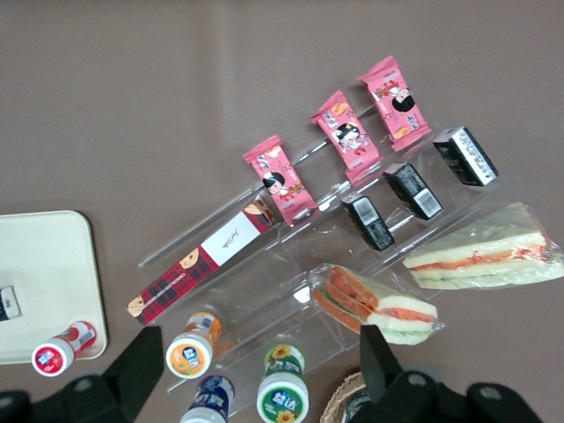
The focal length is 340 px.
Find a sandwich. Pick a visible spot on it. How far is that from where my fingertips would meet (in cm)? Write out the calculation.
Where the fingertips would meet: pixel (264, 328), depth ≈ 15.5 cm
Sandwich: pixel (502, 250), depth ≈ 32.4 cm
Ahead = object depth − fingertip depth = 32.4 − 15.5 = 16.9 cm
Right of the fingertips ≈ 21.8 cm
Down from the fingertips ≈ -1.6 cm
Straight-line distance = √(ahead² + right² + down²) = √(16.9² + 21.8² + (-1.6)²) = 27.6 cm
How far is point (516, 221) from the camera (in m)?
0.338
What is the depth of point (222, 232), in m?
0.457
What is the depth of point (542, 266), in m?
0.306
